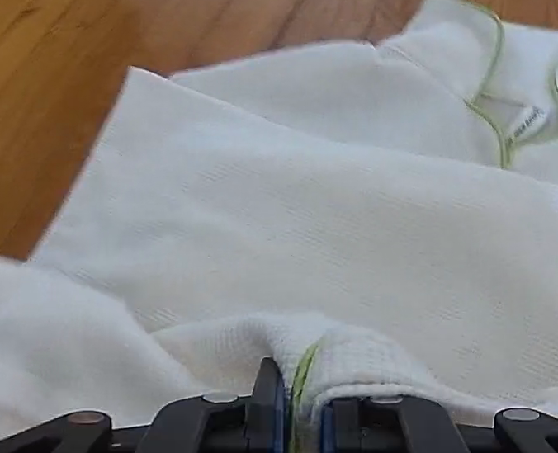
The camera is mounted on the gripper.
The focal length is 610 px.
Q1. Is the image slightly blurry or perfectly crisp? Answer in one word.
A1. Blurry

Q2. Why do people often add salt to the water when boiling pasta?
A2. Salting the water seasons the pasta as it cooks.

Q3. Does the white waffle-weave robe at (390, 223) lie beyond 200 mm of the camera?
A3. Yes

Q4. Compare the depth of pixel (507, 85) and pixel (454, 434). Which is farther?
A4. Pixel (507, 85)

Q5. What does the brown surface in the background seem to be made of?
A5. Wood

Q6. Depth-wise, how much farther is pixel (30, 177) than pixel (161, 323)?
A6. 130 mm

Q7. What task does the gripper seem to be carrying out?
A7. It seems to be folding or arranging a garment by pinching its fabric.

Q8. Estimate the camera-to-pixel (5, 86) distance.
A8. 535 mm

